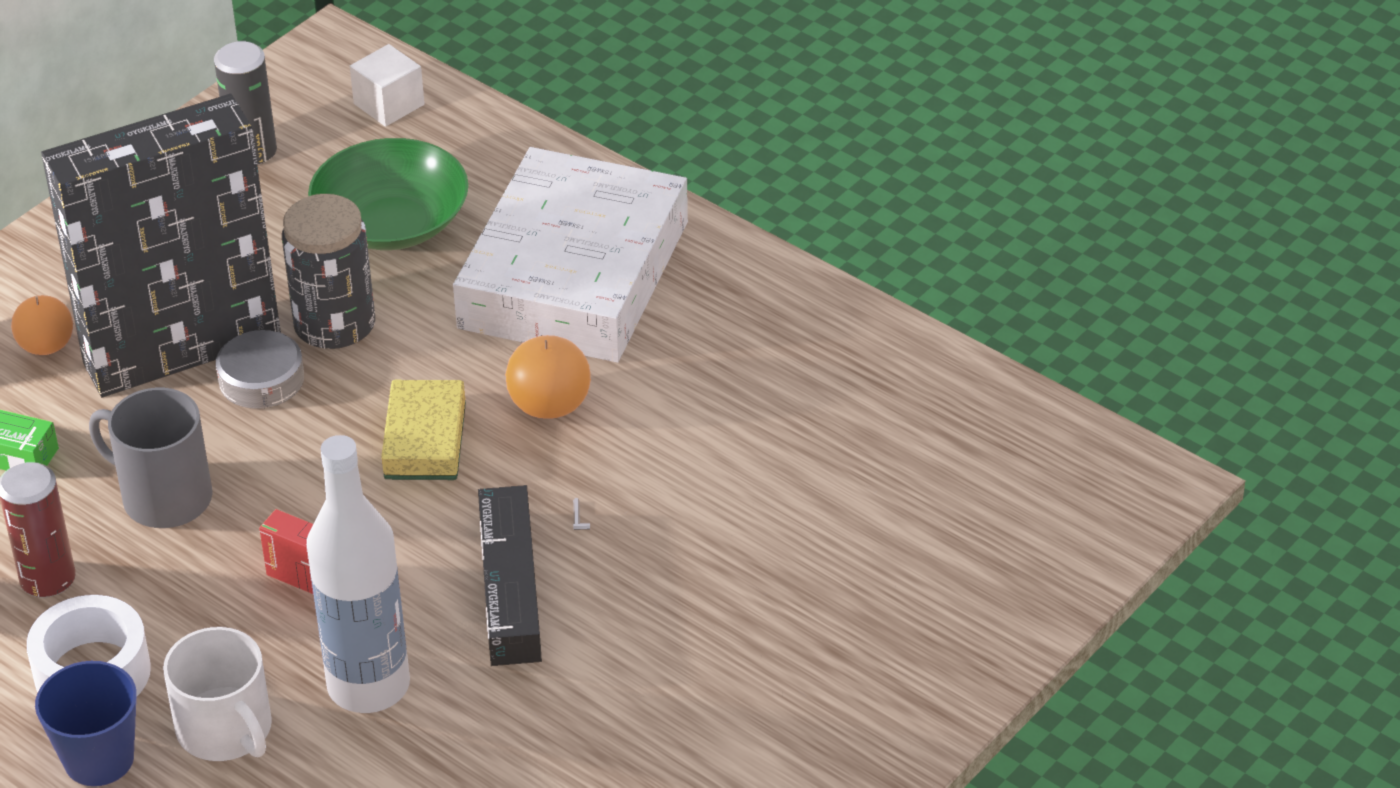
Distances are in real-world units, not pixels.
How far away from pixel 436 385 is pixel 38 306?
414 mm

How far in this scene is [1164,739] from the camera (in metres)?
4.032

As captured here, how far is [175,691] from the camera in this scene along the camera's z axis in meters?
2.897

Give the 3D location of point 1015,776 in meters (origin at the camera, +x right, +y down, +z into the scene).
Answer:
(0.382, 0.463, 3.994)

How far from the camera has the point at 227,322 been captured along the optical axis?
3296 mm

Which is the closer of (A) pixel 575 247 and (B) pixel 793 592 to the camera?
(B) pixel 793 592

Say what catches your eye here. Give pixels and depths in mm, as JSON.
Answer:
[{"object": "hex key", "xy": [577, 516], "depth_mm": 3149}, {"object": "mug", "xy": [157, 456], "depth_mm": 3087}]

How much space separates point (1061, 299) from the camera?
4610 mm

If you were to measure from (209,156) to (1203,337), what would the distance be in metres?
1.826

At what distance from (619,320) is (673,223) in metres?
0.172

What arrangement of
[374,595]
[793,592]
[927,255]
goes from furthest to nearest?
[927,255], [793,592], [374,595]

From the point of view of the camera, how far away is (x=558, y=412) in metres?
3.221

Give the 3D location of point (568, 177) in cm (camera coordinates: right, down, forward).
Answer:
(-13.7, -22.5, 342.4)

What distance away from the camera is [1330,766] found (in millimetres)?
3998

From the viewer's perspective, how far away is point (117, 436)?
3.139 meters

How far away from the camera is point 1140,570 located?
121.85 inches

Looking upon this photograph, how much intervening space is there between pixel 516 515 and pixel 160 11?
1003 millimetres

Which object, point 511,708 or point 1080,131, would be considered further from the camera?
point 1080,131
